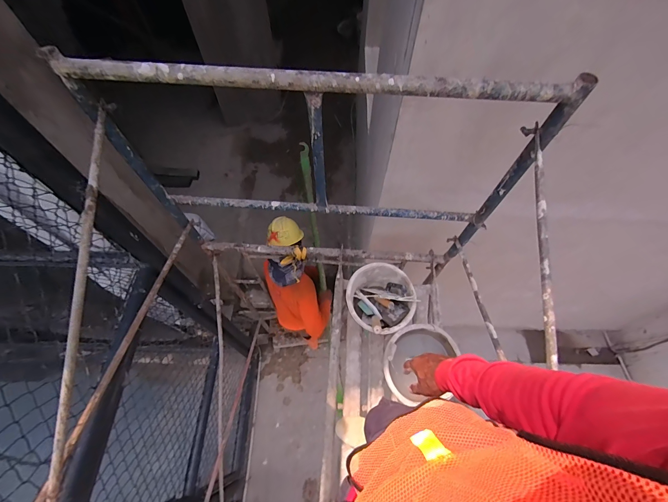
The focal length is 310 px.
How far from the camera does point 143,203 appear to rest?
1.83m

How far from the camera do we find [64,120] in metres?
1.32

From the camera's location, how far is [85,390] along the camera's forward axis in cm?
97.7

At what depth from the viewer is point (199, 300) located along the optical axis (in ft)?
5.61

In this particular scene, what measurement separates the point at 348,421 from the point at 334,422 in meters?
0.08

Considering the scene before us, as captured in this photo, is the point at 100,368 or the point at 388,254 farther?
the point at 388,254

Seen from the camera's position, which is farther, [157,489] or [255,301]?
[255,301]

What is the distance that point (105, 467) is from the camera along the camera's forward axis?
1093 mm

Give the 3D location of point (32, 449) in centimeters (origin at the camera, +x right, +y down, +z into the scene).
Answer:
(-80.5, 52.8, 83.1)

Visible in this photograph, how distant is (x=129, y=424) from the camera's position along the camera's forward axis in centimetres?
123.0

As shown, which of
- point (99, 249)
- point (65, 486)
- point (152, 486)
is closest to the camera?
point (65, 486)

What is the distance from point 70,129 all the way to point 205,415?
1694 mm

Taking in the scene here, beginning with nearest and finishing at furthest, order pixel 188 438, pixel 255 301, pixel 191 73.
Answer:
pixel 191 73
pixel 188 438
pixel 255 301

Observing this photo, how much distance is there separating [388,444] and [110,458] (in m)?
1.21

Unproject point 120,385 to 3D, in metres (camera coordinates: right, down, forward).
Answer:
(-0.773, 0.485, 1.124)

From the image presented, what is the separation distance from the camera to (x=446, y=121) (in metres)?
1.00

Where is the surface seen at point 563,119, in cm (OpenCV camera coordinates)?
(55.9, -32.0, 75.8)

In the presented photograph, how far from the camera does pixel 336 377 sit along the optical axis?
4.211ft

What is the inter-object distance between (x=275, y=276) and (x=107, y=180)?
996 millimetres

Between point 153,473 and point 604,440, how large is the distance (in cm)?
180.1

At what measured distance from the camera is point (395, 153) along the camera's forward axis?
1.16 meters

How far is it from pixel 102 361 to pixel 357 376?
92.0 centimetres

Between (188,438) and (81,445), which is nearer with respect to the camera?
(81,445)
